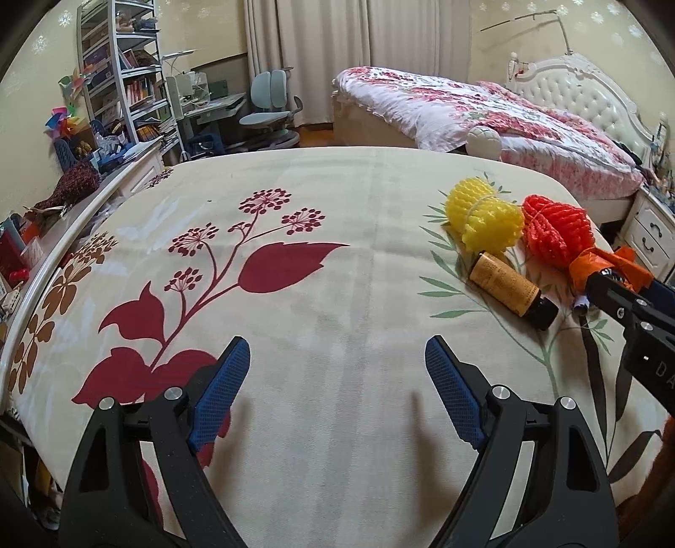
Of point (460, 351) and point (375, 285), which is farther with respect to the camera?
point (375, 285)

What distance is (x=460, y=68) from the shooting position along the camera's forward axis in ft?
7.072

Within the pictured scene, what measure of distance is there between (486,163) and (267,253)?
347mm

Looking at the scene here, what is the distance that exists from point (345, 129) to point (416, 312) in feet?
6.333

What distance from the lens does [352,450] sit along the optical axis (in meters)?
0.104

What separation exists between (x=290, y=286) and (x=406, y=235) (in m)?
0.104

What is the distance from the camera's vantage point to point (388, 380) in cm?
12.9

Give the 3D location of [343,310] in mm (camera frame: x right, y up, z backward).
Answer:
(3, -24, -163)

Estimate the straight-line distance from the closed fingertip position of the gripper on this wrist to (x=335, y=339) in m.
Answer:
0.019

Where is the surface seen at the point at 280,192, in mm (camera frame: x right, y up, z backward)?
(-66, 91, -281)

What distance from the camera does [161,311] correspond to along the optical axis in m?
0.168

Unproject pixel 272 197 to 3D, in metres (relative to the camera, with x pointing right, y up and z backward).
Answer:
(-0.073, 0.083, -0.273)

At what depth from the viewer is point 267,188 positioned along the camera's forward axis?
0.290m

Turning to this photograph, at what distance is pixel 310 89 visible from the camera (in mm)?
2222

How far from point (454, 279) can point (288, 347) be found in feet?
0.399

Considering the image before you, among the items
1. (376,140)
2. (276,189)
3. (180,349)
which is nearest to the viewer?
(180,349)

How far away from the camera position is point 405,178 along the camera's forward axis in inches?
11.32

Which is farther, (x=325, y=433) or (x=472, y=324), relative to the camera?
(x=472, y=324)

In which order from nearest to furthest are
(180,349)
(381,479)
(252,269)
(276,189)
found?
(381,479) → (180,349) → (252,269) → (276,189)

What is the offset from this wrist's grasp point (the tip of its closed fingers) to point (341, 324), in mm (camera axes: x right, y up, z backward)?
(2, 3, -25)

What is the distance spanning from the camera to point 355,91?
1175 mm

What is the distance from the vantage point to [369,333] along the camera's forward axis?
150mm

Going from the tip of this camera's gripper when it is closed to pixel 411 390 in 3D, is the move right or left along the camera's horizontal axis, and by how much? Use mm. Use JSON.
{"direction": "right", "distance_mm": 38}

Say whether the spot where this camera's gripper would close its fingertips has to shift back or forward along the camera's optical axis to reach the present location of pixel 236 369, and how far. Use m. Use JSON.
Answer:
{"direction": "back", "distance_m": 0.030}

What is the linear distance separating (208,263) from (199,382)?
0.483 ft

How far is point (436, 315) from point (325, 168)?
0.786ft

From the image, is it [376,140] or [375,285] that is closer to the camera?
[375,285]
